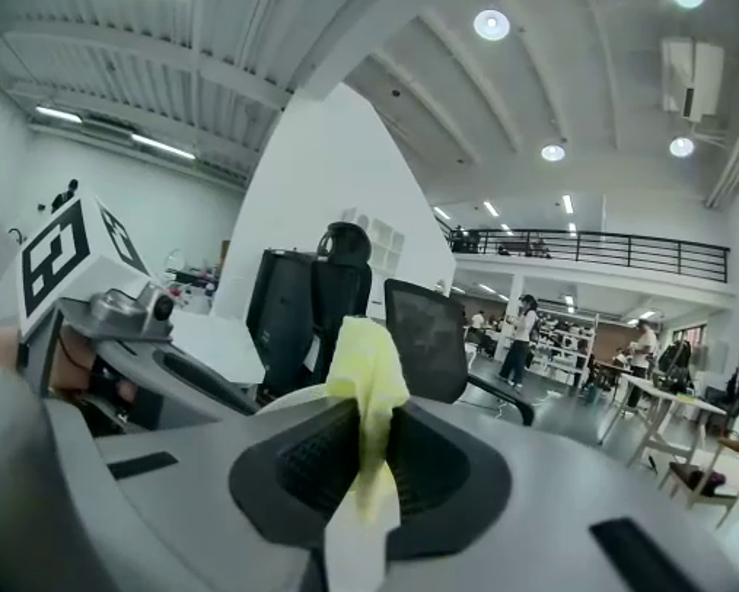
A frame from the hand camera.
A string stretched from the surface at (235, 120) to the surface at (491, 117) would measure 5.506 m.
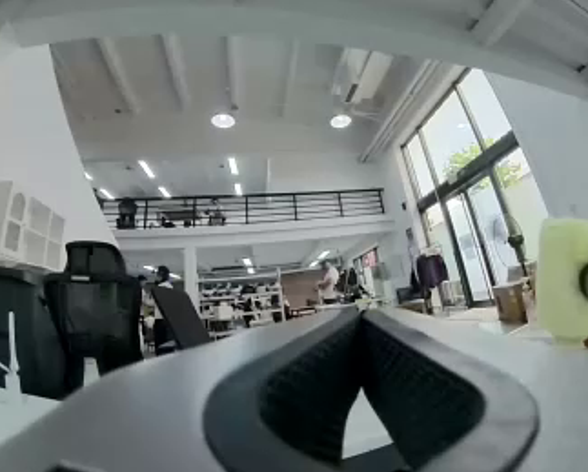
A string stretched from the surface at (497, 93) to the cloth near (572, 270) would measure 4.773 m.
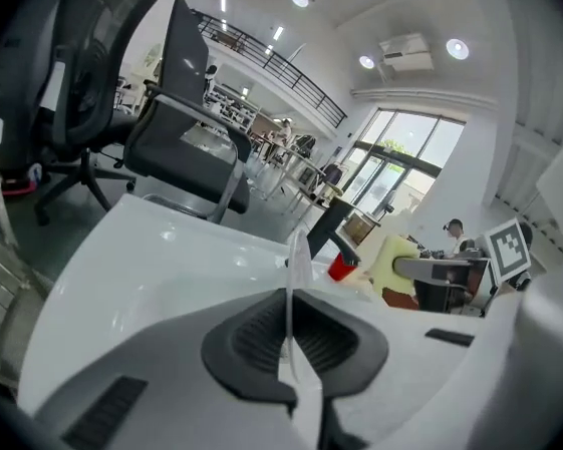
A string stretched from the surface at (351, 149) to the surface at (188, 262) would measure 6.242 m.
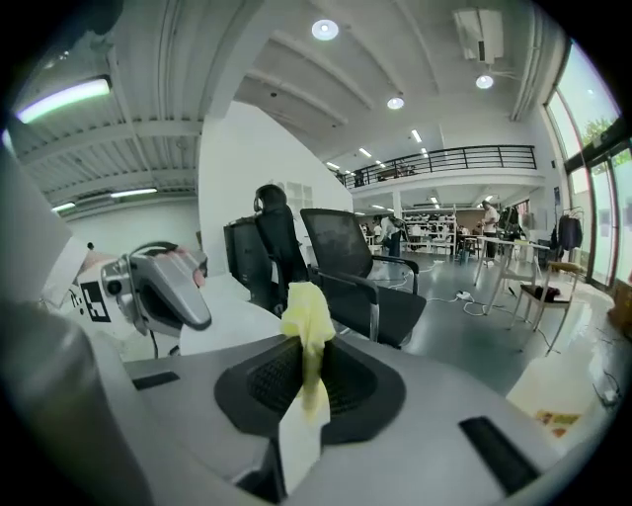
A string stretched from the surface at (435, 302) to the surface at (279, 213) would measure 1.919 m.
